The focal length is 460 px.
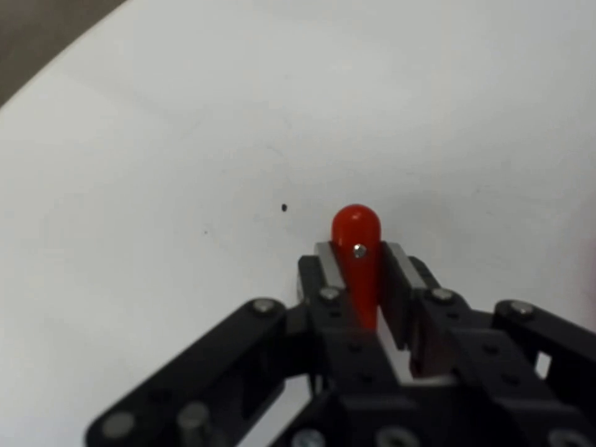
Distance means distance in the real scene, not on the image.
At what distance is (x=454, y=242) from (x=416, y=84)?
6.6 cm

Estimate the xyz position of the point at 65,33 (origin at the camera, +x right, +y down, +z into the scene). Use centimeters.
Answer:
(-53.0, -43.4, 101.1)

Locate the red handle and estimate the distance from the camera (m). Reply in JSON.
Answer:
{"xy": [359, 266], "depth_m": 0.162}

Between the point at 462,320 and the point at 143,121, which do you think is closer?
the point at 462,320

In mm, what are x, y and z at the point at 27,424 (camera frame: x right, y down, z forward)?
(-120, 89, 196)

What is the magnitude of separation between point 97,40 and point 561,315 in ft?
0.746

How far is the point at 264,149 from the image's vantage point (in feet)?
0.638

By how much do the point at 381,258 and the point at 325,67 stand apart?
87 millimetres

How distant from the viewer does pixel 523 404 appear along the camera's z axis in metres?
0.083

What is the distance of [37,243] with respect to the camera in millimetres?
202

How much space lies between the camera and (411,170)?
18.8 cm

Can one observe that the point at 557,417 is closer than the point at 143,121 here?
Yes

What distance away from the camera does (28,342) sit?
199 mm

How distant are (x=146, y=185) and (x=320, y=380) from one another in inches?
4.93

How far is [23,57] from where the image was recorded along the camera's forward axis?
101.9cm

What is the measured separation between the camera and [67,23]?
1013mm

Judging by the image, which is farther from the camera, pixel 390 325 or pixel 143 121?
pixel 143 121

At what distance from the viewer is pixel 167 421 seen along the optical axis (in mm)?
83
